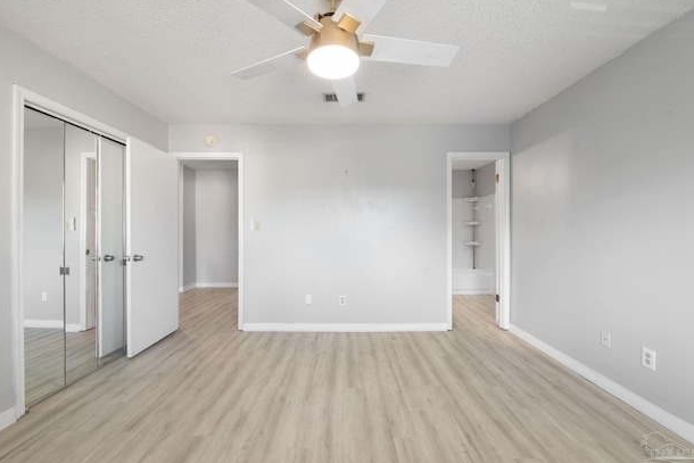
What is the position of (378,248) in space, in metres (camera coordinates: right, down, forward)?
(0.36, 0.20, 3.43)

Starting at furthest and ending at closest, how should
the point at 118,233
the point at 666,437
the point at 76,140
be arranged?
1. the point at 118,233
2. the point at 76,140
3. the point at 666,437

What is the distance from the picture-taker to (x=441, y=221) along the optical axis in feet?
11.3

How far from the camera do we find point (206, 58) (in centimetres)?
204

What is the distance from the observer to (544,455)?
1.56 m

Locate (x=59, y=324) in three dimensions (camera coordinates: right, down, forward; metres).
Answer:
(-2.08, 0.67, 2.09)

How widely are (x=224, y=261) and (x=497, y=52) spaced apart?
18.3ft

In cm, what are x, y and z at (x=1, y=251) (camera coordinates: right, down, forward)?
(-201, 12, 167)

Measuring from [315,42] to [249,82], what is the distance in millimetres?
1358

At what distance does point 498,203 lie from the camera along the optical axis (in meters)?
3.51

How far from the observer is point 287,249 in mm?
3397

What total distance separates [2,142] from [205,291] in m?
4.22

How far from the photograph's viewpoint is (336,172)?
11.2 feet

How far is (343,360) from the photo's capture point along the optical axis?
265cm

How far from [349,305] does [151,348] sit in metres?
2.02

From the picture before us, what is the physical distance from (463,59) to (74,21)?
96.4 inches

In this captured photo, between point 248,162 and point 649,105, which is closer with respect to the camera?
point 649,105

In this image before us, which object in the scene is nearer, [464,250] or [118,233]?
[118,233]

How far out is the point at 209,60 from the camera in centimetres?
207

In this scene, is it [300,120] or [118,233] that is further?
[300,120]

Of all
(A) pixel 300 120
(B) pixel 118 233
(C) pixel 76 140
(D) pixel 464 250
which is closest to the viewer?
(C) pixel 76 140

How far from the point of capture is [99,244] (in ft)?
7.99

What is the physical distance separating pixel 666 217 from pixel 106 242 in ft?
13.3
